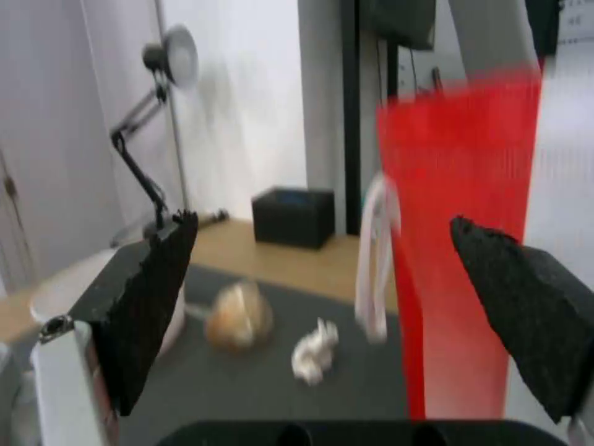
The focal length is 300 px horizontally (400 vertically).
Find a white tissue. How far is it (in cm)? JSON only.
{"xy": [312, 354], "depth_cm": 43.6}
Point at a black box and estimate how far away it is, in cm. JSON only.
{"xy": [296, 217], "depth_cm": 78.2}
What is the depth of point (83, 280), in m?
0.551
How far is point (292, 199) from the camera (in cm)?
82.3
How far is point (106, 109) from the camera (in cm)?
126.0
